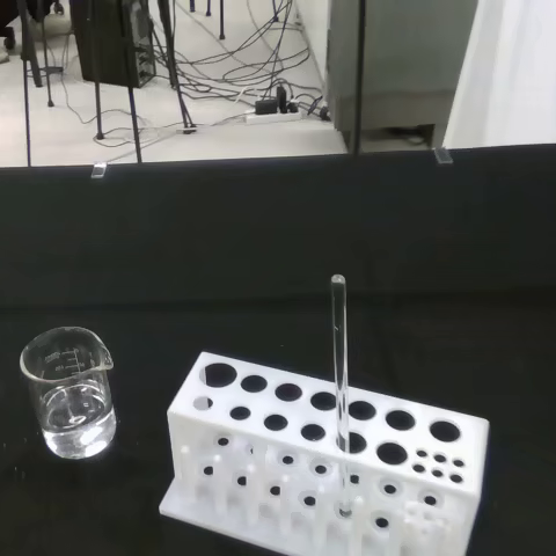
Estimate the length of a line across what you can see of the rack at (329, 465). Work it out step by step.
Real size: about 22.7 cm
Edges: (171, 443), (481, 483)
Size in pixels = sqrt((481 - 171)^2 + (483 - 443)^2) = 313 px
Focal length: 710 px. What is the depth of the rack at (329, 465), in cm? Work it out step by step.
Distance from the camera = focal length * real size / size in pixels = 710 * 22.7 / 313 = 51.5 cm
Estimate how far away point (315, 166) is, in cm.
101.7
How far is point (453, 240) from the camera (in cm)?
85.5
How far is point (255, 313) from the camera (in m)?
0.764
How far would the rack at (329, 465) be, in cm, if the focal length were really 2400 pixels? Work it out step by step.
Distance from the camera = focal length * real size / size in pixels = 2400 * 22.7 / 313 = 174.1 cm
